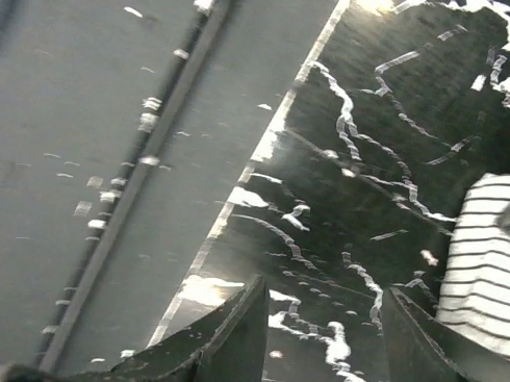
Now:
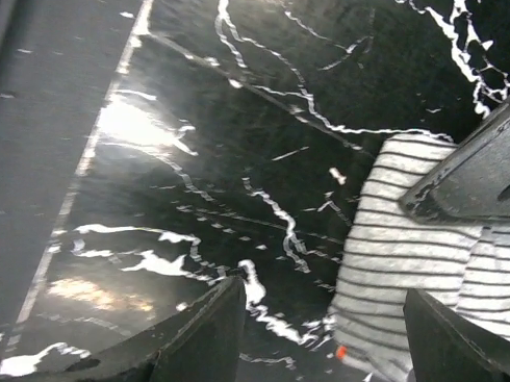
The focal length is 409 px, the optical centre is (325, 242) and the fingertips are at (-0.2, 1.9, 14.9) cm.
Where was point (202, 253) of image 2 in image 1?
[300, 312]
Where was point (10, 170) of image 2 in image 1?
[160, 226]
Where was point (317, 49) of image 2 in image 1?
[425, 146]
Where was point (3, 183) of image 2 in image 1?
[153, 236]
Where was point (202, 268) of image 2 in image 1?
[296, 323]
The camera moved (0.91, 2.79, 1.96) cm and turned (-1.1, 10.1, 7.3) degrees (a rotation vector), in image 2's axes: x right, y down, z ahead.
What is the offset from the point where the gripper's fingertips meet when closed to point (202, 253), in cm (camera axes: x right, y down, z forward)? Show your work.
Same point in image 1: (300, 312)
Lens distortion: small
Corrected for the turn = (300, 312) rotated by (1.1, -10.1, -7.3) degrees = (235, 313)
Disparity in y = 313 - 253 = 60 px
Pixels from centre = 313 - 242 = 71 px
Depth = (focal length · move down - pixels from centre · move ahead) / disparity = (409 · 2.79 - 71 · 1.96) / 60 = (1141.11 - 139.16) / 60 = 1001.95 / 60 = 16.7 cm
Right of the camera = (x - centre x) · depth / focal length = (202 - 325) · 16.7 / 409 = -5.0 cm
Down from the camera = (y - centre y) · depth / focal length = (253 - 242) · 16.7 / 409 = 0.4 cm
Offset = (right, down, depth) - fingertips = (-5.0, 0.4, 16.7) - (-0.2, 1.9, 14.9) = (-4.8, -1.5, 1.8) cm
Between the fingers? no
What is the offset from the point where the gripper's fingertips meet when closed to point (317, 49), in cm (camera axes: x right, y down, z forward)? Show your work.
Same point in image 1: (425, 146)
Lens distortion: small
Corrected for the turn = (425, 146) rotated by (1.1, -10.1, -7.3) degrees = (338, 133)
Disparity in y = 133 - 49 = 84 px
Pixels from centre = 133 - 242 = -109 px
Depth = (focal length · move down - pixels from centre · move ahead) / disparity = (409 · 2.79 - (-109) · 1.96) / 84 = (1141.11 - (-213.64)) / 84 = 1354.75 / 84 = 16.1 cm
Right of the camera = (x - centre x) · depth / focal length = (317 - 325) · 16.1 / 409 = -0.3 cm
Down from the camera = (y - centre y) · depth / focal length = (49 - 242) · 16.1 / 409 = -7.6 cm
Offset = (right, down, depth) - fingertips = (-0.3, -7.6, 16.1) - (-0.2, 1.9, 14.9) = (-0.1, -9.5, 1.2) cm
Between the fingers? no
